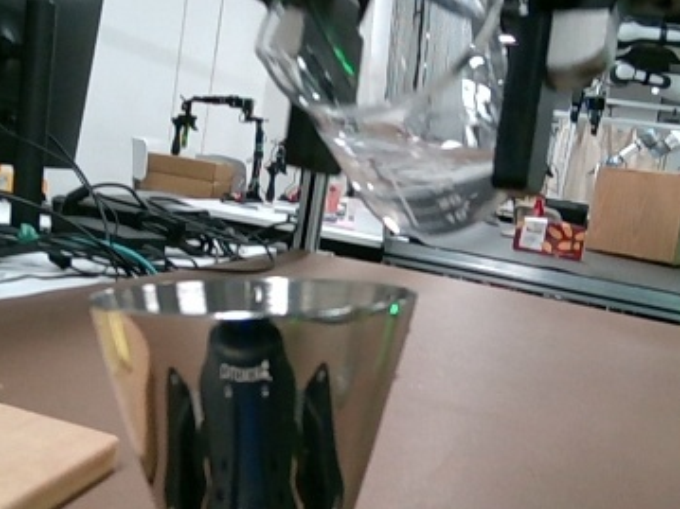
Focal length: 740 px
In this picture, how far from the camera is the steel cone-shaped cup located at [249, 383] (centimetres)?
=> Roughly 8.6cm from the viewpoint.
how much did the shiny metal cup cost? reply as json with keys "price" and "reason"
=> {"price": null, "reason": "can't tell the price from a photo"}
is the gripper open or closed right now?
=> closed around something clear
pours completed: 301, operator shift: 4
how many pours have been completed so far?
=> 301 pours have been completed so far.
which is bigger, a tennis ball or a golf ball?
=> a tennis ball
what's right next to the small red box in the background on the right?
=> a brown box
